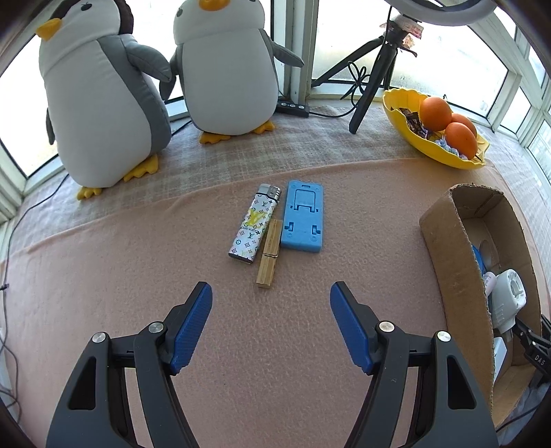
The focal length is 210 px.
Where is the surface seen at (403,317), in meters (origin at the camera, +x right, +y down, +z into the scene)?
(0.119, 0.079, 0.154)

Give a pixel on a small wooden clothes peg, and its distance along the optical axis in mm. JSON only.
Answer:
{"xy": [268, 255], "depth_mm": 173}

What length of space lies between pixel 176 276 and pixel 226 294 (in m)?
0.05

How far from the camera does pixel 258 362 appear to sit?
141 millimetres

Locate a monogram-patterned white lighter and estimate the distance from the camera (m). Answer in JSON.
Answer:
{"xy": [254, 228], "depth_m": 0.186}

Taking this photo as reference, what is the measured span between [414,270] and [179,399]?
0.24m

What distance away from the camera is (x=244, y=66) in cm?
18.3

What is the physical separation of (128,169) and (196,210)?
4.92 inches

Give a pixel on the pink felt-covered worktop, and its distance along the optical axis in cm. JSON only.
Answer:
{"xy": [103, 276], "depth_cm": 17.1}

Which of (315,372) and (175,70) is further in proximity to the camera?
(175,70)

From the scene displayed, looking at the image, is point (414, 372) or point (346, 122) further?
point (346, 122)

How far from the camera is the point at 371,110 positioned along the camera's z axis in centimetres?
32.4

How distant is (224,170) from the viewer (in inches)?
9.39

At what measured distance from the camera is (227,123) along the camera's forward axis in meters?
0.24

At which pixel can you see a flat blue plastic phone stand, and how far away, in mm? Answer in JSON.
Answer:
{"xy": [303, 217], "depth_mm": 197}

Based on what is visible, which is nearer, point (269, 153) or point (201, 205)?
point (201, 205)

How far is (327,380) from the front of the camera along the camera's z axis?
132 millimetres

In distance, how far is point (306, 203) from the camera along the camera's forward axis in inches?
8.10

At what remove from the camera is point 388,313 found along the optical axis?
157mm

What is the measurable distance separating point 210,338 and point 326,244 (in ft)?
0.43

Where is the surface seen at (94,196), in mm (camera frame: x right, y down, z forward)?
(-256, -48, 226)
